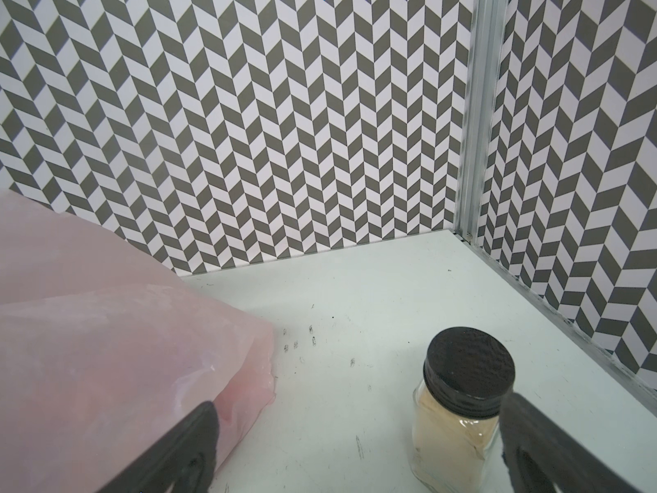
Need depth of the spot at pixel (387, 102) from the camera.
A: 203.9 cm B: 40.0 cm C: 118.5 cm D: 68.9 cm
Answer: B
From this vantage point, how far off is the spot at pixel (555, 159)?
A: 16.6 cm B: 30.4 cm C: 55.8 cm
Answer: B
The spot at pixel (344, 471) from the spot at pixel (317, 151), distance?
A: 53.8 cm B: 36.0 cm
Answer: B
